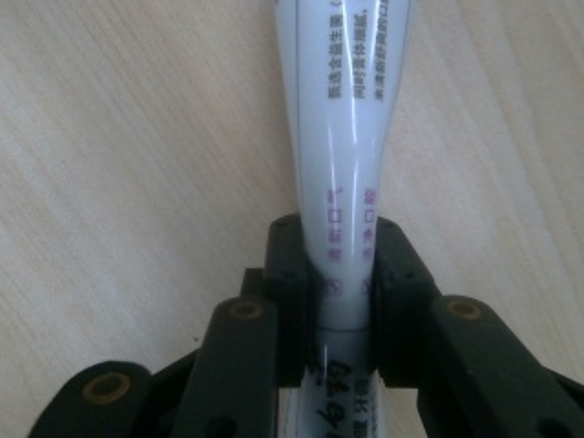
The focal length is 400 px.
<question>How much farther than the spot at (395,316) is the spot at (123,278) from the camera in mm? Leave out the unit.</question>
<answer>42</answer>
<question>Tell me the distance from the viewpoint to the toothpaste tube at (336,137). Give it in mm. Leave out the unit.</question>
<answer>78</answer>
<question>Determine whether the spot at (561,93) is positioned farther from the camera than the spot at (373,303). True or false?</question>
<answer>True</answer>
<question>How far back from the lens is the spot at (121,314) in mm? Leave out the unit.</question>
<answer>121</answer>
<question>Looking at this photo, what's the depth of the spot at (334,134) in mm? Leave out the unit.</question>
<answer>78</answer>
<question>What's the range from the camera to the spot at (568,252) in mm? Leave out the unit.</question>
<answer>125</answer>
<question>Determine the distance from the toothpaste tube at (336,137) to the spot at (395,316). Give it in mm. Leave out the unit.</question>
<answer>37</answer>
